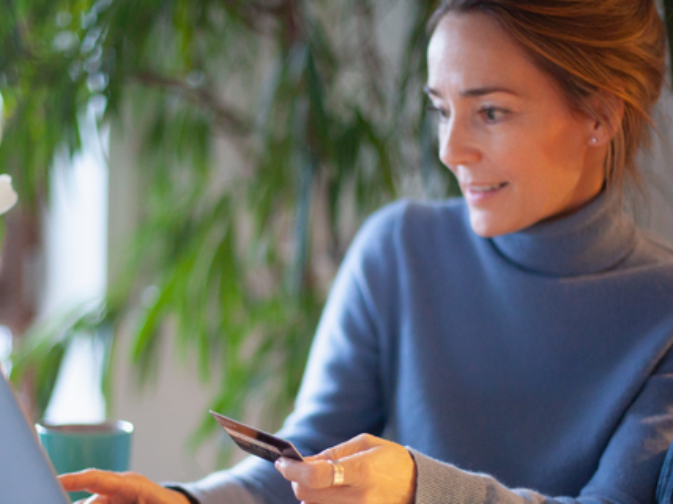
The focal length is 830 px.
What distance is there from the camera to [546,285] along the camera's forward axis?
109 centimetres

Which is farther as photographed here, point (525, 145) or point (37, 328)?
point (37, 328)

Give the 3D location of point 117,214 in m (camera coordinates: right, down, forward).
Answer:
(-0.59, -0.10, 2.23)

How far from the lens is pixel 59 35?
1.47 m

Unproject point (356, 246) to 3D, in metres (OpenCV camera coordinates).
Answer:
(0.03, -0.01, 1.19)

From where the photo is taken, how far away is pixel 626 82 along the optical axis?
985 millimetres

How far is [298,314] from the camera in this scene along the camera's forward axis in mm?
1491

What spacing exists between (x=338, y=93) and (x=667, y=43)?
592 mm

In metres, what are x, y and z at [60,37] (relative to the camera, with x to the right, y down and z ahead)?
(-0.50, -0.39, 1.49)

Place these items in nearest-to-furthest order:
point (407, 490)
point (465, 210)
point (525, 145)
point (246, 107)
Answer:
point (407, 490), point (525, 145), point (465, 210), point (246, 107)

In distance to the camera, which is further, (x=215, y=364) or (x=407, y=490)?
(x=215, y=364)

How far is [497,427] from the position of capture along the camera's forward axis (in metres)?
1.05

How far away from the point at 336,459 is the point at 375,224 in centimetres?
57

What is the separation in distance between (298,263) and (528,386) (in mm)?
459

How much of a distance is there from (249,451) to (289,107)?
82cm

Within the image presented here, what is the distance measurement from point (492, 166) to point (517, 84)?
95 millimetres

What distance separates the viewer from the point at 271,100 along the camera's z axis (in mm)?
1363

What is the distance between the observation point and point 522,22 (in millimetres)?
935

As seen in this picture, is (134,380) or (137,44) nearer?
(137,44)

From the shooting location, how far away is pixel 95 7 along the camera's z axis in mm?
1459

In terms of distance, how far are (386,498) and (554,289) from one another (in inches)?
19.4

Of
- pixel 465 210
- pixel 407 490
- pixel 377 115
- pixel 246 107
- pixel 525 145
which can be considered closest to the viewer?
pixel 407 490

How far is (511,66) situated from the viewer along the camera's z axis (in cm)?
94
